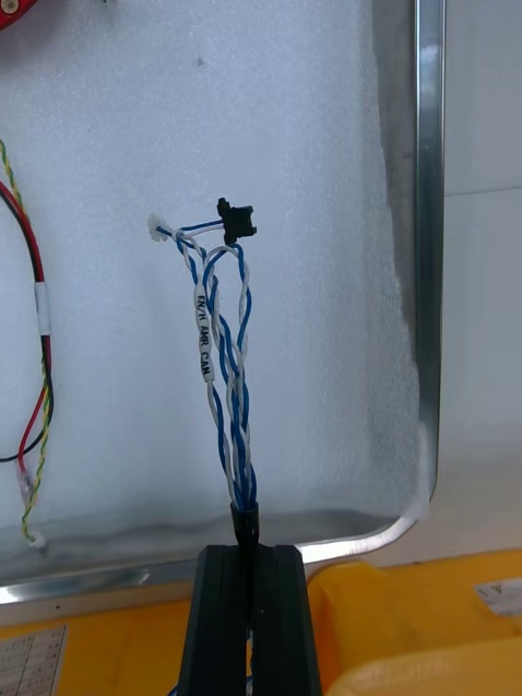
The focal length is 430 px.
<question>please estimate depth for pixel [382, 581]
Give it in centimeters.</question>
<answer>The camera is 24.0 centimeters from pixel [382, 581].</answer>
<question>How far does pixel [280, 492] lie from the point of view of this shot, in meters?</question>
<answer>0.224 meters or so.</answer>
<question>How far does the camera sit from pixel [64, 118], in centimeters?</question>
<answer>Approximately 17.3 centimeters.</answer>
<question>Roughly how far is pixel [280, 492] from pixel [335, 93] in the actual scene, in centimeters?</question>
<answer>approx 18.9 centimeters</answer>
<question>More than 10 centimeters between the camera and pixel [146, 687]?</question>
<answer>yes</answer>
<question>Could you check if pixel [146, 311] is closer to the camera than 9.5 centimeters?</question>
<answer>no</answer>
